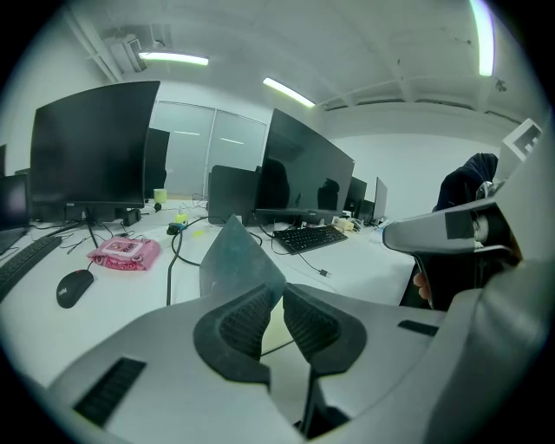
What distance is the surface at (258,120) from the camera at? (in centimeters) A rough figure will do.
281 cm
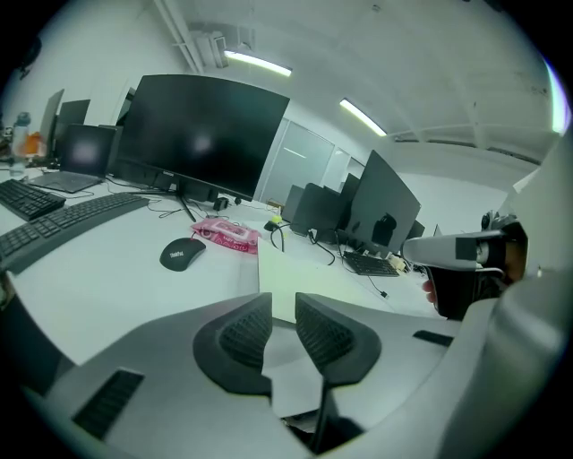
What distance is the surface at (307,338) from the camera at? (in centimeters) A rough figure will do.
9 cm
